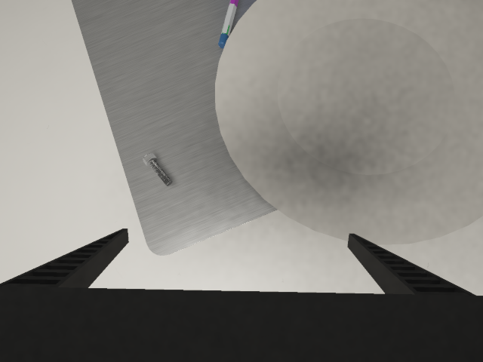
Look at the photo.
fingertips → the plate seen at (358,114) - 0.15 meters
fingertips → the bolt seen at (156,168) - 0.11 meters
fingertips → the surface at (394,216) - 0.13 meters
fingertips → the surface at (124,284) - 0.13 meters
fingertips → the surface at (312,152) - 0.11 meters
